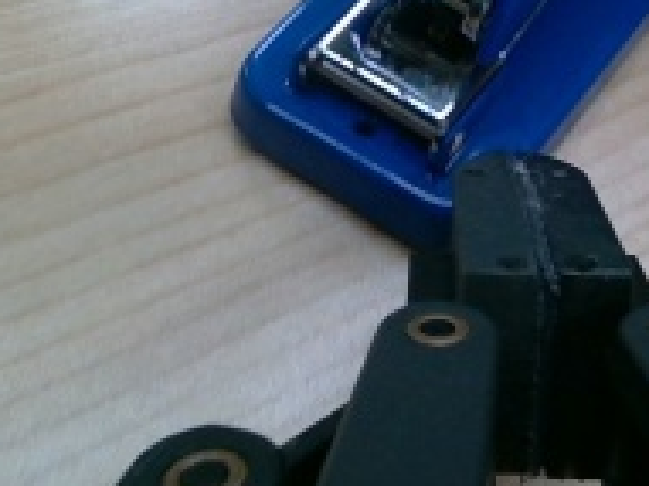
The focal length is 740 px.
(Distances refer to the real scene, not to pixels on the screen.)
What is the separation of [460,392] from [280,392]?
0.05m

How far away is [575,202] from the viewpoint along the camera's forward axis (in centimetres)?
8.6

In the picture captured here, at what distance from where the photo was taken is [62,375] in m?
0.10

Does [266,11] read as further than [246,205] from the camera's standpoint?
Yes

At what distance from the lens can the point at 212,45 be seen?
0.447 feet

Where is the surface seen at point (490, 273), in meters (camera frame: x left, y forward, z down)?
(-0.017, 0.075, 0.003)

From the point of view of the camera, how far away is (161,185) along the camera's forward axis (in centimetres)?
12.1

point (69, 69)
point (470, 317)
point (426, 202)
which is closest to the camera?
point (470, 317)

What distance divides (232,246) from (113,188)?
21 millimetres

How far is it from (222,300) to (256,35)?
0.176ft

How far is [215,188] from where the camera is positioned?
0.12 meters

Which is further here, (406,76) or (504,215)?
(406,76)

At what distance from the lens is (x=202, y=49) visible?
0.445ft

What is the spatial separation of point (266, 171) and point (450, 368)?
6.6 cm

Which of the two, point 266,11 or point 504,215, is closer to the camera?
point 504,215

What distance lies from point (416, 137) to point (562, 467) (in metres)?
0.06

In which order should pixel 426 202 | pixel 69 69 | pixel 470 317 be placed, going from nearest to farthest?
pixel 470 317 < pixel 426 202 < pixel 69 69

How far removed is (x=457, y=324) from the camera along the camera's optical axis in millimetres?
71

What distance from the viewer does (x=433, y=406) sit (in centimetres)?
6.1

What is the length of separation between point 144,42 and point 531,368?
94 mm

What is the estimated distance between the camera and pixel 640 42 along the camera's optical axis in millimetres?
144

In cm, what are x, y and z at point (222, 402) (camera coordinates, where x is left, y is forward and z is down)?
(1.3, 10.4, 2.2)

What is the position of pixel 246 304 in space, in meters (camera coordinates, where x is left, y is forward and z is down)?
(0.011, 0.112, 0.009)
